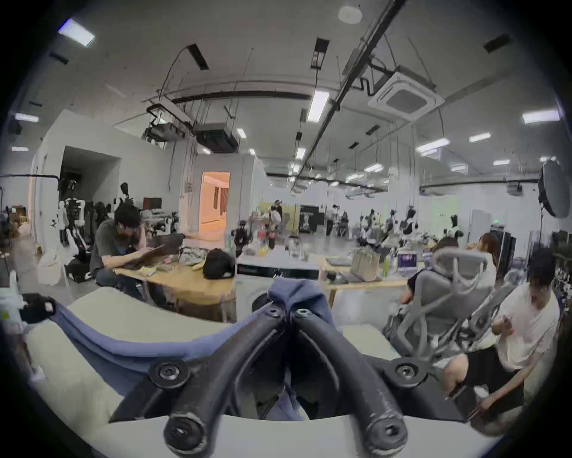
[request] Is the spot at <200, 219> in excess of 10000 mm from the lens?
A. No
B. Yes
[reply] A
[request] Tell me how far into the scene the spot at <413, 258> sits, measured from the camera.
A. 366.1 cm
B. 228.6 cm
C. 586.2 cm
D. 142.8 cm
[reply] D
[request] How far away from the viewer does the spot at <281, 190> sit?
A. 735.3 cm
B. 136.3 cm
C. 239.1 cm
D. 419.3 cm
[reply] A
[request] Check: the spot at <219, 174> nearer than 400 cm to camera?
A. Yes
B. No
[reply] B
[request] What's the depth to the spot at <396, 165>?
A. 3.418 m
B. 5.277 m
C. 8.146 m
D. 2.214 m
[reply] B
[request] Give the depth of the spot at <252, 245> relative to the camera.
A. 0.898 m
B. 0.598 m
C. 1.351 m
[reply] C
